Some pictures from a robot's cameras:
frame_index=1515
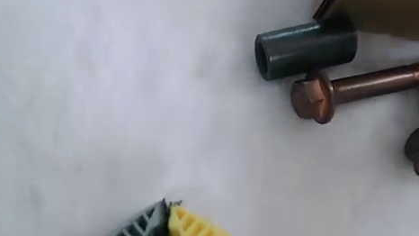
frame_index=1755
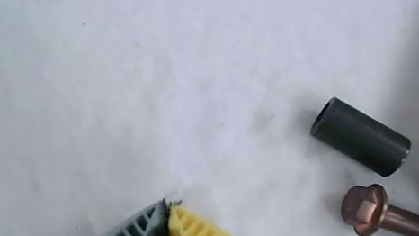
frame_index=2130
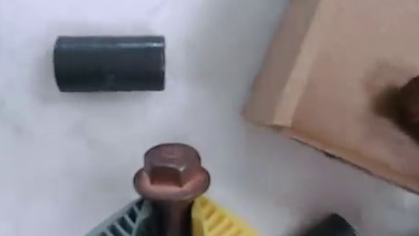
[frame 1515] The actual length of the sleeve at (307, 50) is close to 1.5 inches.
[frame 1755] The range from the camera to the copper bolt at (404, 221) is 6.0 inches.
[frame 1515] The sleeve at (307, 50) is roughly 0.7 inches across.
